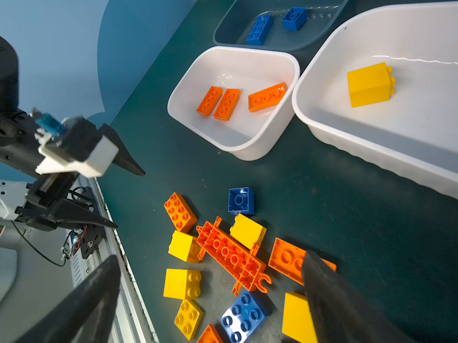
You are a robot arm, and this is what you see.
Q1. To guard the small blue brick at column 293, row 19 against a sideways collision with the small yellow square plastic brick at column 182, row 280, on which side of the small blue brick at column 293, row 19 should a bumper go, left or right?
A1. Left

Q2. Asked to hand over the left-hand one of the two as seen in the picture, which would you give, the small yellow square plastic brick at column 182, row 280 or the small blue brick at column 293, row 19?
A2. The small yellow square plastic brick

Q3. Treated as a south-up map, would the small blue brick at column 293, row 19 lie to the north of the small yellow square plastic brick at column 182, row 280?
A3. No

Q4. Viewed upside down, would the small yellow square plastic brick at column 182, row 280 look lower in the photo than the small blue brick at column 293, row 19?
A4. No

